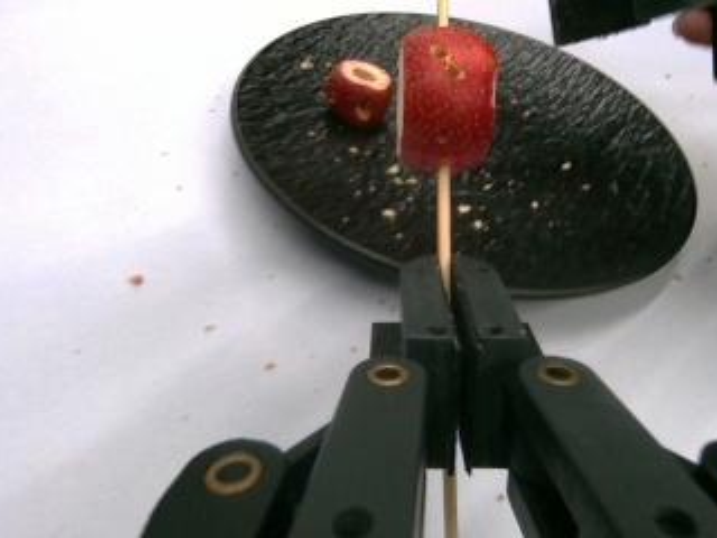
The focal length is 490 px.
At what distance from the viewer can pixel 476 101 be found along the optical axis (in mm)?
95

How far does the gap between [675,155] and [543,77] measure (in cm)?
8.6

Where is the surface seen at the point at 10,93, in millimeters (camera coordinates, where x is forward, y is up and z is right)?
(230, 79, -157)

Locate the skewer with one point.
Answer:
[440, 214]

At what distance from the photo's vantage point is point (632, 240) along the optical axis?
181 mm

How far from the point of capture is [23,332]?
0.504ft

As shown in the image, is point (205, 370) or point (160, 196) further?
point (160, 196)

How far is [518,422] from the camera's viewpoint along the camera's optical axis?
7.1 centimetres

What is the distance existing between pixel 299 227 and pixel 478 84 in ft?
0.364

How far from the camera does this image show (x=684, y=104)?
0.301m

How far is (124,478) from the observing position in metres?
0.129

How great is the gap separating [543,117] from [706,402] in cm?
15.7

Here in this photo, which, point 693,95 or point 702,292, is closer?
point 702,292

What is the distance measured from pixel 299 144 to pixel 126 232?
0.241 ft

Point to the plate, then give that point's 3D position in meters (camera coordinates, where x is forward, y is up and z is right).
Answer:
(594,182), at (0.216, 0.040, 0.109)

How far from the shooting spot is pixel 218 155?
0.217 metres

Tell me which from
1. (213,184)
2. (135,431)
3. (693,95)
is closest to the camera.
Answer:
(135,431)

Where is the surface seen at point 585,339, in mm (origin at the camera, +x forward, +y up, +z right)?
(171, -26, 83)

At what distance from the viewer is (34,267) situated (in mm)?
169
